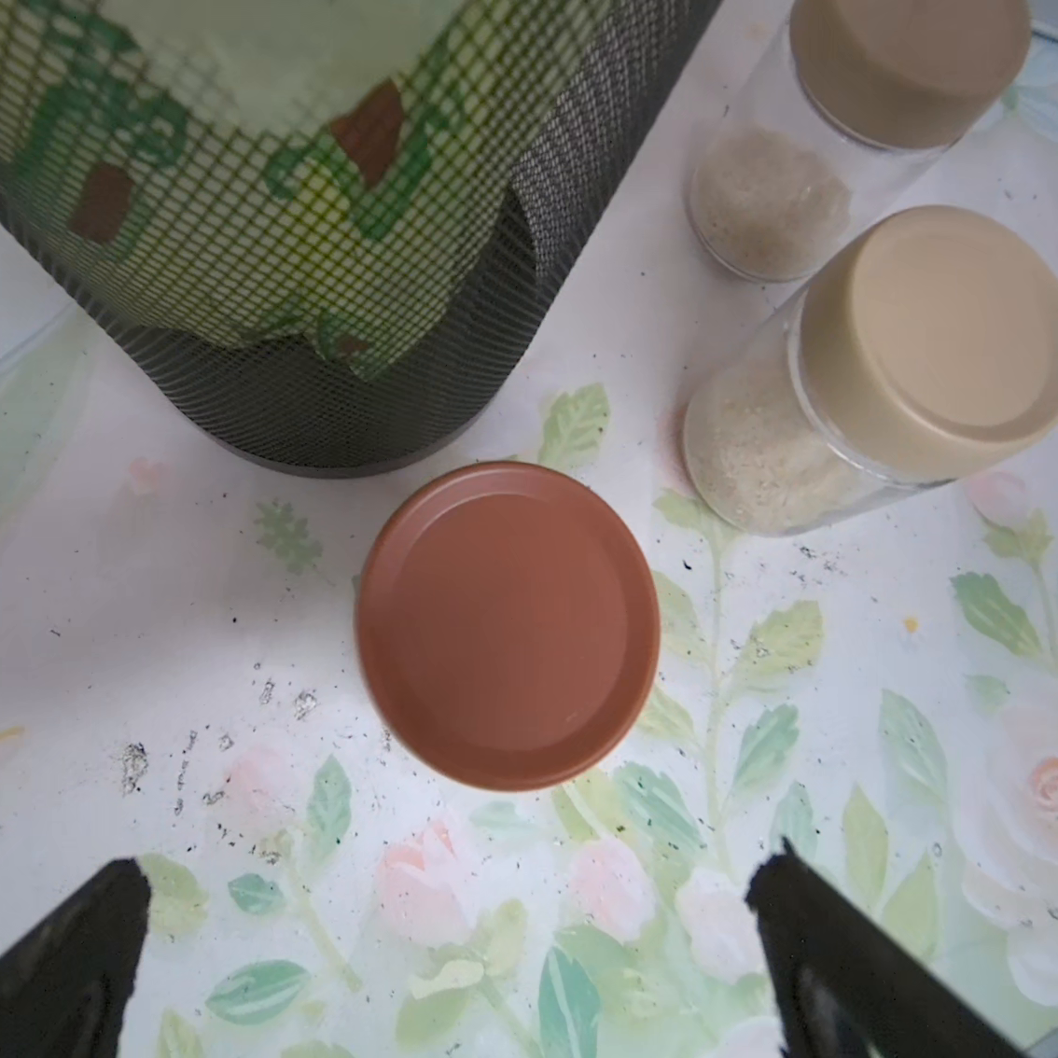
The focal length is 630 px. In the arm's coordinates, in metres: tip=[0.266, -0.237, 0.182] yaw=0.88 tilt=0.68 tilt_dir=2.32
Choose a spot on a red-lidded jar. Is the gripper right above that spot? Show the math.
Red-lidded jar: at (506, 624)
Where the gripper would land: (419, 760)
Error right in the picture ≈ 0.017 m
Error up in the picture ≈ 0.044 m
Picture right, in the arm's axes = (cos(yaw), sin(yaw)) = (cos(0.88), sin(0.88)) = (0.637, 0.771)
Picture up, in the arm's axes = (-sin(yaw), cos(yaw)) = (-0.771, 0.637)
Move = error right × picture right + error up × picture up = 0.017 × (0.637, 0.771) + 0.044 × (-0.771, 0.637) = (-0.023, 0.041) m
Target = tip + move = (0.266, -0.237) + (-0.023, 0.041) = (0.243, -0.196) m
Length of the move = √((-0.023)² + 0.041²) = 0.047 m
Lined up (within 0.02 m)? 0.047 ≥ 0.02, so no
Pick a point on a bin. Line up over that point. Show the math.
Bin: at (358, 415)
Where the gripper would land: (419, 760)
Error right in the picture ≈ -0.025 m
Error up in the picture ≈ 0.115 m
Picture right, in the arm's axes = (cos(yaw), sin(yaw)) = (cos(0.88), sin(0.88)) = (0.637, 0.771)
Picture up, in the arm's axes = (-sin(yaw), cos(yaw)) = (-0.771, 0.637)
Move = error right × picture right + error up × picture up = -0.025 × (0.637, 0.771) + 0.115 × (-0.771, 0.637) = (-0.105, 0.054) m
Target = tip + move = (0.266, -0.237) + (-0.105, 0.054) = (0.161, -0.183) m
Length of the move = √((-0.105)² + 0.054²) = 0.118 m
Lined up before the move (within 0.02 m)? 0.118 ≥ 0.02, so no
